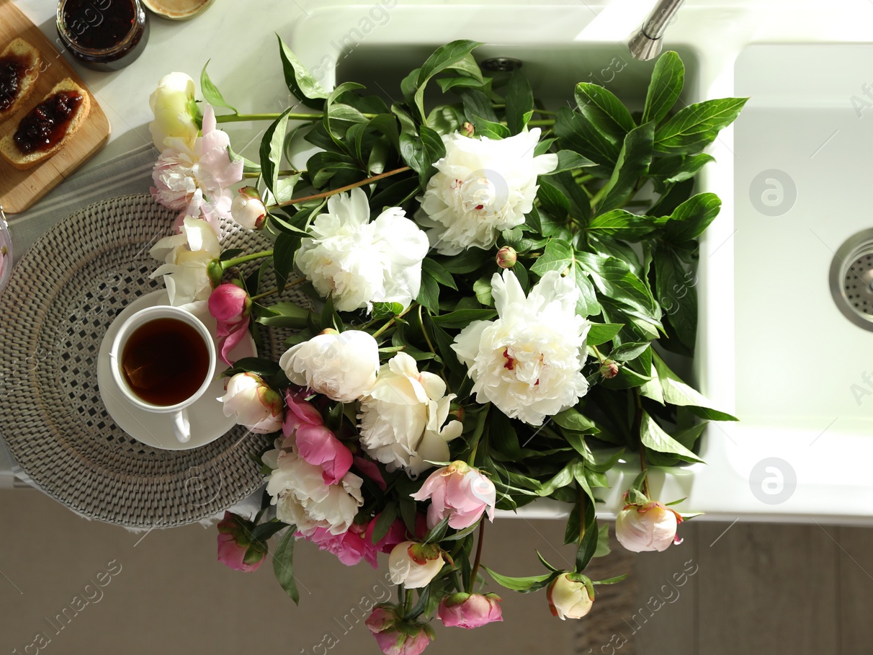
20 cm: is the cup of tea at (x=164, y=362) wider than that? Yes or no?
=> No
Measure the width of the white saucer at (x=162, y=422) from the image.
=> About 15.0 cm
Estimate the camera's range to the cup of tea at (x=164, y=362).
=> About 80.0 cm
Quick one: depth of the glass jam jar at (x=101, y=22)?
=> About 89.0 cm
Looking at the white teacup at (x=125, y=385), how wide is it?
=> About 9.2 cm
